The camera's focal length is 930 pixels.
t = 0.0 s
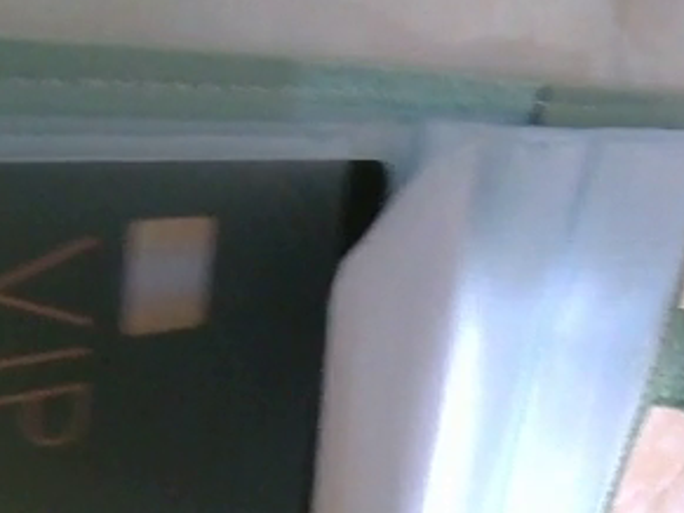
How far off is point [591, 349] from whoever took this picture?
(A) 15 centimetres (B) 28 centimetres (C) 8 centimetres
A
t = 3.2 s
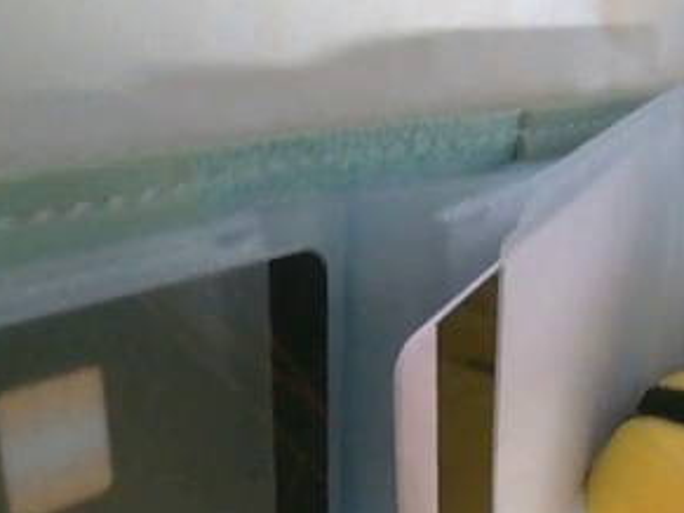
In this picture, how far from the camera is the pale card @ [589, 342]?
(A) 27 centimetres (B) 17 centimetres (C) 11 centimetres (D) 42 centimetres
C
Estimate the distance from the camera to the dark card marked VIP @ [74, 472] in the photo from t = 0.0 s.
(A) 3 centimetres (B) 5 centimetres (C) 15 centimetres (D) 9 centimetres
D
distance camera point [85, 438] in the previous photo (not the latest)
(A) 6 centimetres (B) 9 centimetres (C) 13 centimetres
B
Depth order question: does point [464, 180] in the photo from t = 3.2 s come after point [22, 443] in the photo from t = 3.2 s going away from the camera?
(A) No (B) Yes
B
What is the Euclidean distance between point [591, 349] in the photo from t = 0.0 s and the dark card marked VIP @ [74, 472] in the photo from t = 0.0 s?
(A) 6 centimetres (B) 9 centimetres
B
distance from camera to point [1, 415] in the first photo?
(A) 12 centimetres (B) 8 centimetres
B
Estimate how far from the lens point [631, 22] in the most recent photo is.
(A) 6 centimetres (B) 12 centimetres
B
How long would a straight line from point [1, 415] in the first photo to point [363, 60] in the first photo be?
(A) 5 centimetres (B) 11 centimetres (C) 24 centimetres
A
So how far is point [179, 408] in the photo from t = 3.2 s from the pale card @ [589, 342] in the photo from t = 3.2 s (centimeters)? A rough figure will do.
5 centimetres
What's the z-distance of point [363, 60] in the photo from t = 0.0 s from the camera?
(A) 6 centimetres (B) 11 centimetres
B
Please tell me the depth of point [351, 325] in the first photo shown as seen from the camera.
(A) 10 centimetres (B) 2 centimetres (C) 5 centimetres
A
